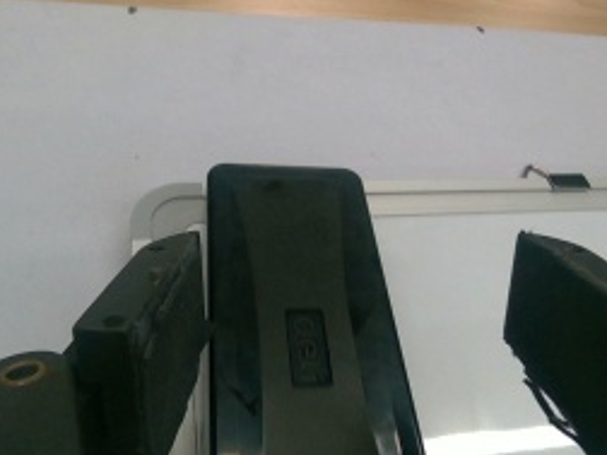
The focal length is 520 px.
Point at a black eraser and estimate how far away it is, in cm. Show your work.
Pixel: (311, 371)
Edges: (211, 357), (404, 355)
Apparent span = √((404 - 211)² + (357 - 355)²) = 193 px
True span ≈ 4.9 cm
Depth = focal length × true span / apparent span = 520 × 4.9 / 193 = 13.2 cm
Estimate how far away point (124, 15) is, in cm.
26.5
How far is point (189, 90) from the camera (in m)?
0.240
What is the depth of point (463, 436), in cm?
15.8
